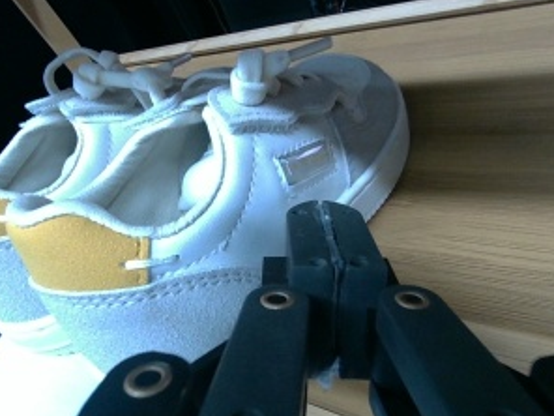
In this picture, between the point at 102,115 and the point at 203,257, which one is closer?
the point at 203,257

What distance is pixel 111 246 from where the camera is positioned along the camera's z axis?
0.351 ft

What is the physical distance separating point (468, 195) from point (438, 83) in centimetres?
7.5

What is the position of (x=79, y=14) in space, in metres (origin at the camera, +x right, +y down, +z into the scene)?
(-0.596, -0.586, 1.233)

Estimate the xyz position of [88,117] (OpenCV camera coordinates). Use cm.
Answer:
(-7.8, -3.8, 17.0)

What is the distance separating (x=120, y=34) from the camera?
134.8 cm

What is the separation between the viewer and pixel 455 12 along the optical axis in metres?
0.227

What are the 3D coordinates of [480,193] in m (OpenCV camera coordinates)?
(0.072, -0.005, 0.143)

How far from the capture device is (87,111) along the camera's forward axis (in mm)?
170

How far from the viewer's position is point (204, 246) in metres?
0.114

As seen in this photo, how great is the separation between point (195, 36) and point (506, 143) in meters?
1.394

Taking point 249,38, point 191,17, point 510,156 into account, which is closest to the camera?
point 510,156

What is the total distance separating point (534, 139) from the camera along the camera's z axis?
0.150 metres

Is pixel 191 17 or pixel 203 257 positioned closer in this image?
pixel 203 257

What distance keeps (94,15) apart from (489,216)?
1.433 meters

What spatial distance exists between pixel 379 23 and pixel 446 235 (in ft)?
0.548

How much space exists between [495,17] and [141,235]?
213mm

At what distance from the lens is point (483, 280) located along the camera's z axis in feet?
0.394

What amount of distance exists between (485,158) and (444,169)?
0.050 feet

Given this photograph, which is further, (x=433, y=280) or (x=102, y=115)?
(x=102, y=115)

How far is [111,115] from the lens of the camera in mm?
169

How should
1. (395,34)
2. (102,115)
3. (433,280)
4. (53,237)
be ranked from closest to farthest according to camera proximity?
(53,237) < (433,280) < (102,115) < (395,34)

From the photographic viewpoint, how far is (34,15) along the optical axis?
0.328 m
